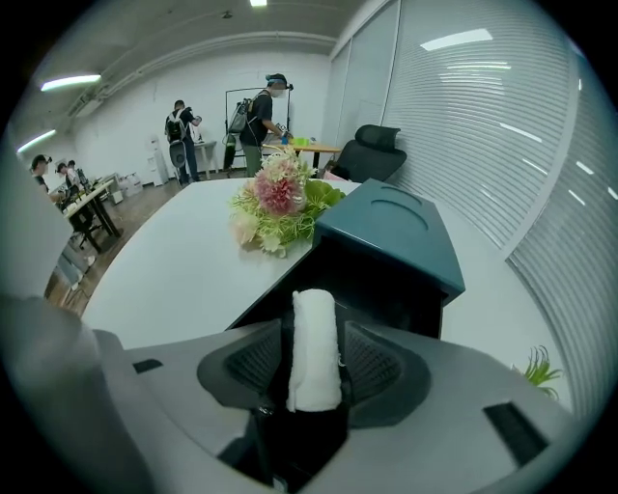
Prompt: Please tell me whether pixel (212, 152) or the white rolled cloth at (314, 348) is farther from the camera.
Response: pixel (212, 152)

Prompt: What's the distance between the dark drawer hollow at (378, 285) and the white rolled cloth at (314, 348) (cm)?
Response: 8.9

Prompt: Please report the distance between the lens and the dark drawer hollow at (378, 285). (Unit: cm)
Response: 13.8

